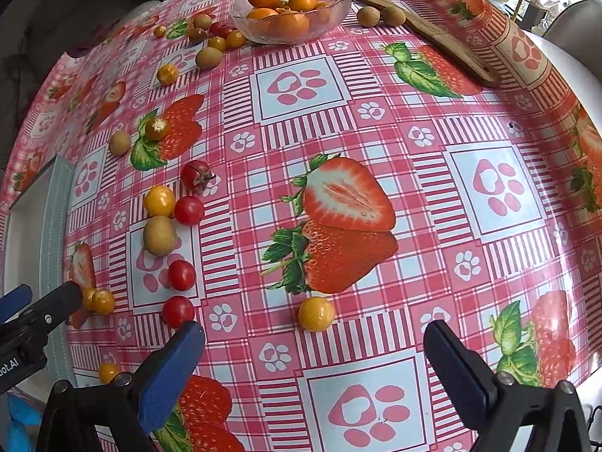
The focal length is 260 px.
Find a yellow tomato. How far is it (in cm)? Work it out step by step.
Location: (315, 314)
Edge pixels: (298, 314), (334, 314)
Apparent span = 334 - 298 = 36 px
True span ~ 1.9 cm
Depth = focal length * true span / apparent span = 260 * 1.9 / 36 = 13.7 cm
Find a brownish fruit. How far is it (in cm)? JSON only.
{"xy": [209, 57], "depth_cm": 19.0}
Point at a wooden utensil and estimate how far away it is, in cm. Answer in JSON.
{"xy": [490, 76], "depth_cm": 15.6}
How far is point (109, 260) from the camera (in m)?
0.18
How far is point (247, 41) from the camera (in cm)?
21.0
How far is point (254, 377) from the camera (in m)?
0.14
